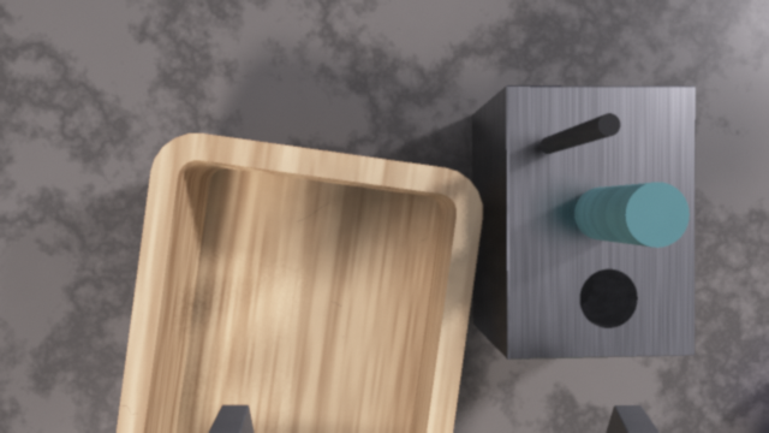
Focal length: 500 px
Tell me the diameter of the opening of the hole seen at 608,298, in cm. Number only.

2

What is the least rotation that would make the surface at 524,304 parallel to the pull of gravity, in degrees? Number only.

90

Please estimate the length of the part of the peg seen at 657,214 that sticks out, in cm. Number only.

3

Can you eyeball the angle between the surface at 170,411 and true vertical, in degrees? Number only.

0

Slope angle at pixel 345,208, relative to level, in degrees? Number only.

0

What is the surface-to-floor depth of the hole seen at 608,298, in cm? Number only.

3

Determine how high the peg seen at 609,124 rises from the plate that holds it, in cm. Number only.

4

